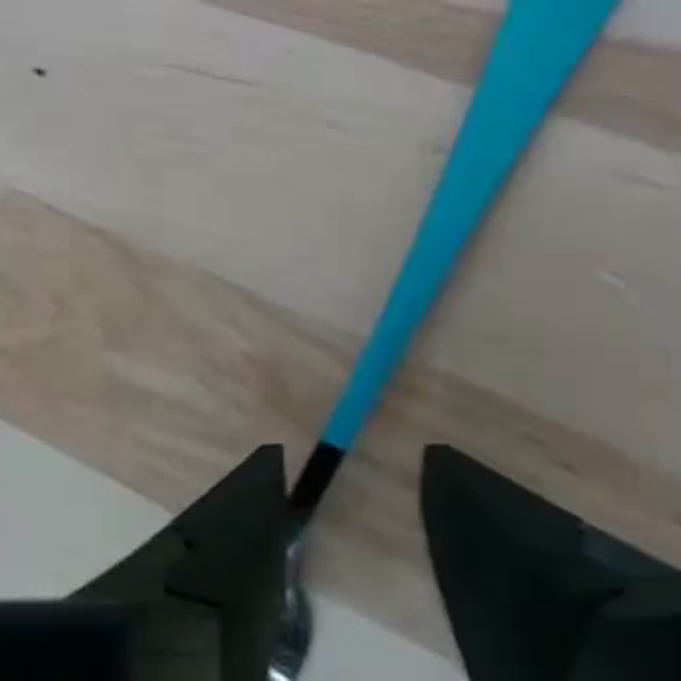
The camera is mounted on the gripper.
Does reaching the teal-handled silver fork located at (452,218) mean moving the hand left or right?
Pretty sure it's right.
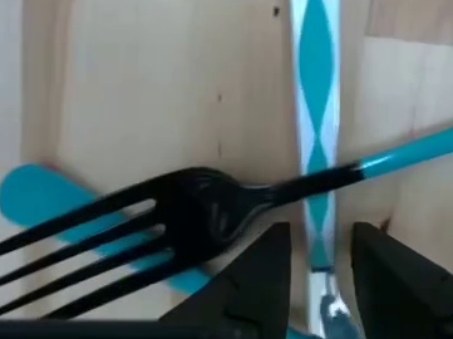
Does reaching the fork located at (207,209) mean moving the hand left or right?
Pretty sure it's left.
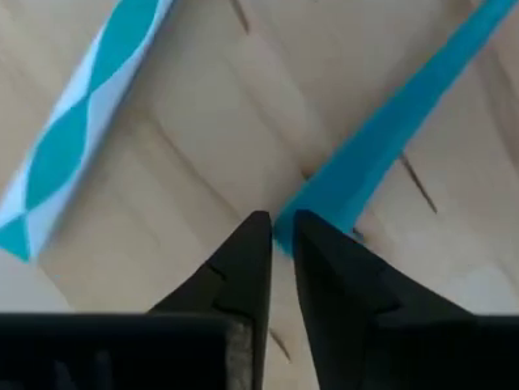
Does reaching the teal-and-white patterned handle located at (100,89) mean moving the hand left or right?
Pretty sure it's left.
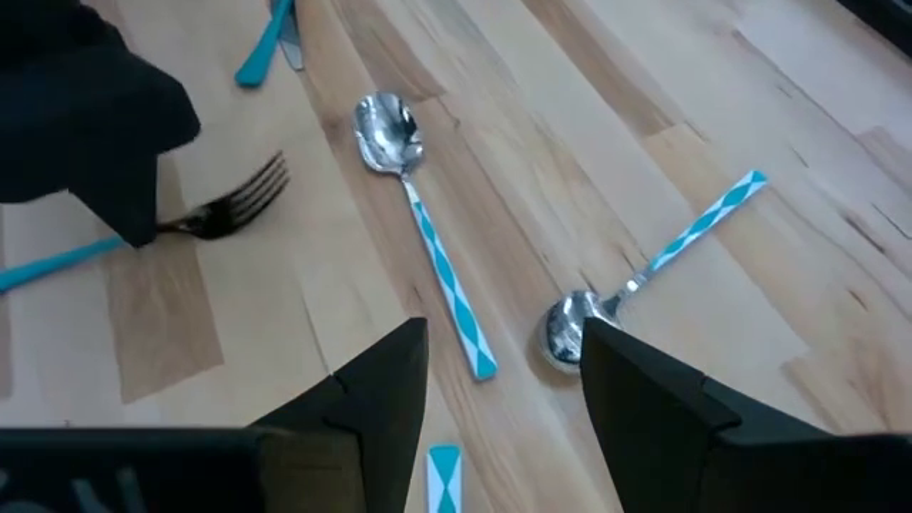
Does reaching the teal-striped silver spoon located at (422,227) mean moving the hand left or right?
Pretty sure it's left.
